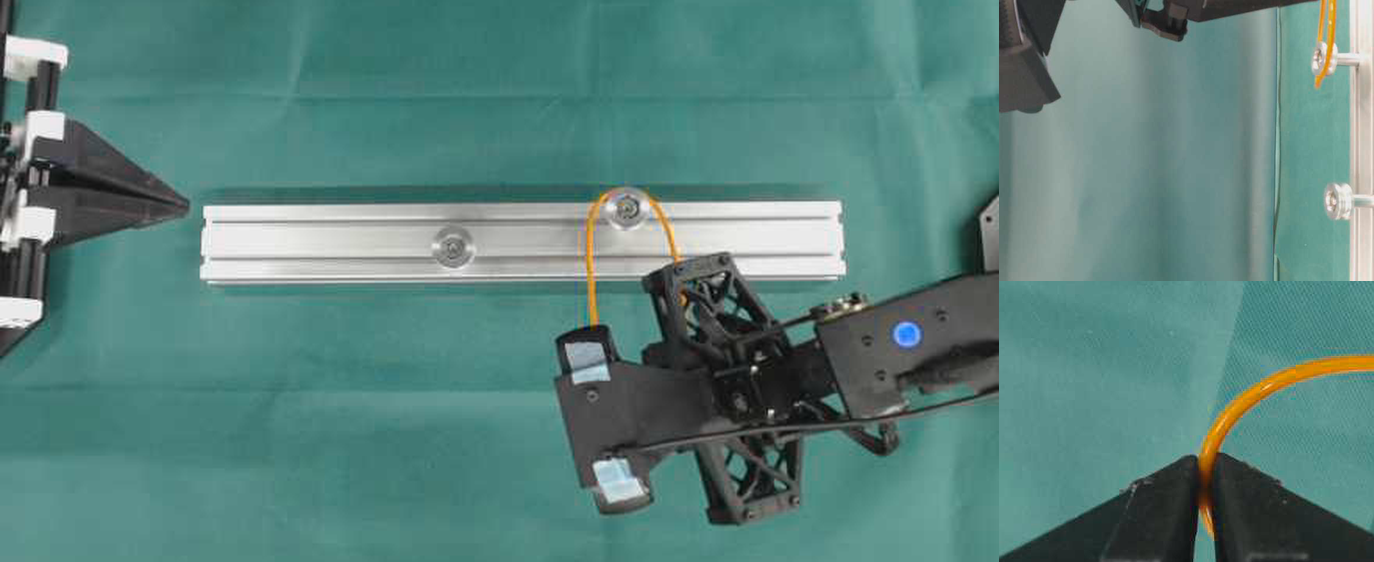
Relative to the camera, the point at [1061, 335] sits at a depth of 28 centimeters.
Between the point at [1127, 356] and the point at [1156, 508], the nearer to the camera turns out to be the point at [1156, 508].
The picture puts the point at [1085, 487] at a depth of 30 centimeters.
